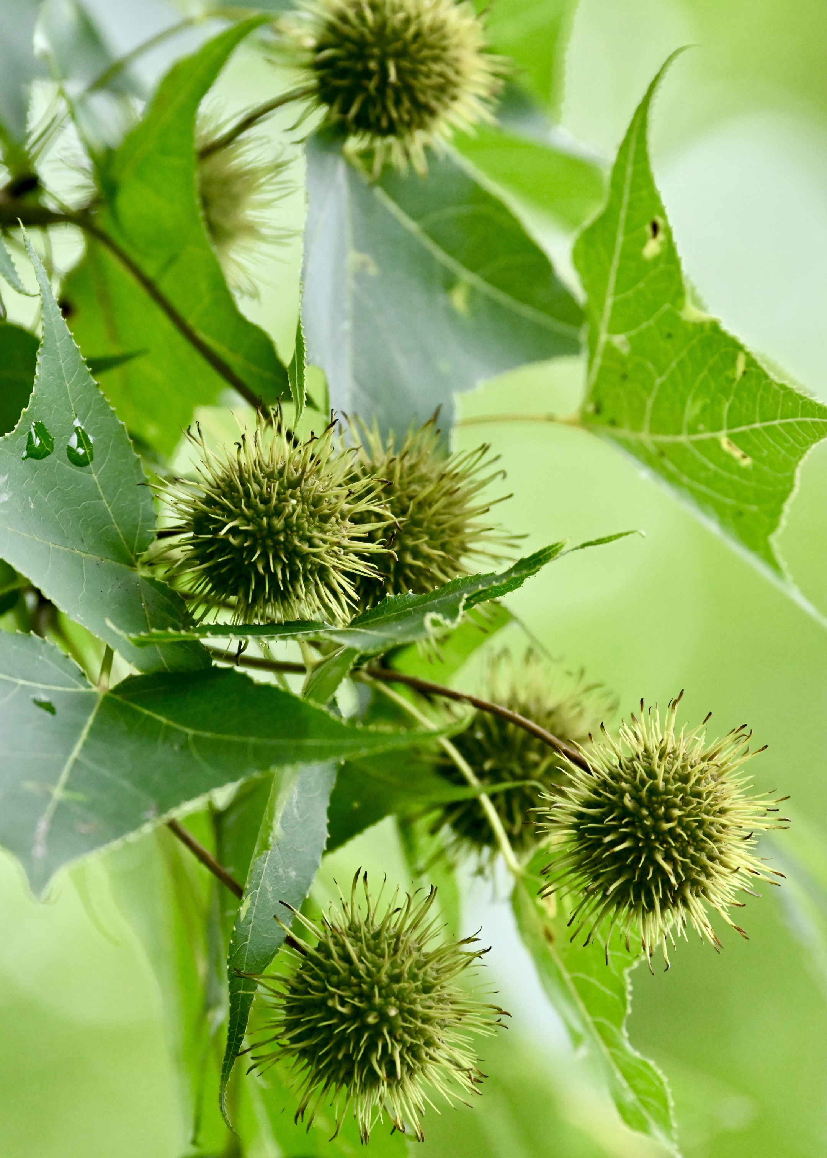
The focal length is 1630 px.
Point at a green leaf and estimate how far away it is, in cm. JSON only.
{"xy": [381, 616], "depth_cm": 22.5}
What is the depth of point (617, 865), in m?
0.24
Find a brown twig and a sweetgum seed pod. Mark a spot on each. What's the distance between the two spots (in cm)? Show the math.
Brown twig: at (424, 690), depth ≈ 25.7 cm
Sweetgum seed pod: at (658, 831), depth ≈ 24.2 cm
Difference across the image ≈ 4.0 cm
Depth difference = 25.7 - 24.2 = 1.5 cm
Distance = √(difference across the image² + depth difference²) = √(4.0² + 1.5²) = 4.3 cm
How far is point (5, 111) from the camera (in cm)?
30.1
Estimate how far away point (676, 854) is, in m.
0.24
